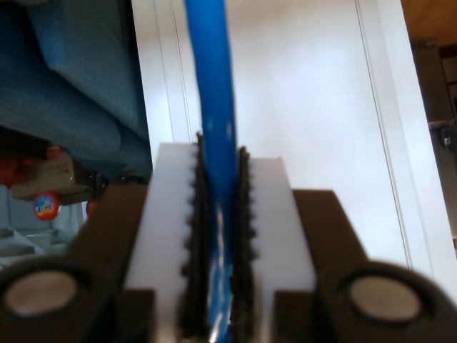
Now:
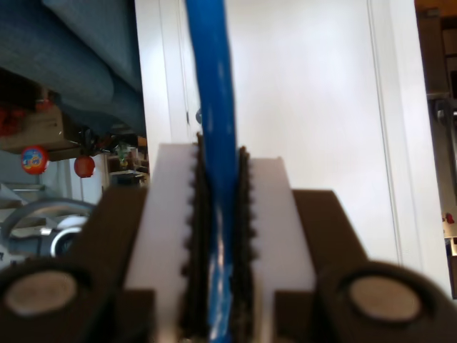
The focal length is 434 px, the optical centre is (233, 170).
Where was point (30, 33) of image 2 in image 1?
[37, 97]
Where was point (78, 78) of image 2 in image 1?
[85, 132]
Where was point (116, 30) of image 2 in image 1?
[120, 83]
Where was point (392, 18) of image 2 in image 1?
[388, 56]
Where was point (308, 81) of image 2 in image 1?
[309, 120]
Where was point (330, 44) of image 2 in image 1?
[329, 84]
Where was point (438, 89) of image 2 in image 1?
[442, 117]
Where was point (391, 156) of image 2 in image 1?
[398, 190]
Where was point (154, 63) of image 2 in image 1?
[159, 111]
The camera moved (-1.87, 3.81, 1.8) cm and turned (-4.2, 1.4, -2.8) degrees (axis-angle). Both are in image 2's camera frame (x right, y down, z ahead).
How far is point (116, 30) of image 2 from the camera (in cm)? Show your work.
Same point in image 1: (120, 83)
Lens distortion: small
With the camera's turn undone = (120, 83) rotated by (4.2, -1.4, 2.8) degrees = (112, 43)
Shift in y = 43 - 30 = 13 px
Pixels from centre = 43 - 170 = -127 px
Depth = (focal length · move down - pixels from centre · move ahead) / shift = (434 · 3.81 - (-127) · 1.8) / 13 = (1653.54 - (-228.6)) / 13 = 1882.14 / 13 = 144.8 cm
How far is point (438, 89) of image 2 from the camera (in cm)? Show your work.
Same point in image 1: (442, 117)
Lens distortion: small
With the camera's turn undone = (442, 117) rotated by (4.2, -1.4, 2.8) degrees = (434, 95)
Shift in y = 95 - 89 = 6 px, too small to triangulate
Estimated depth ≈ 331.3 cm
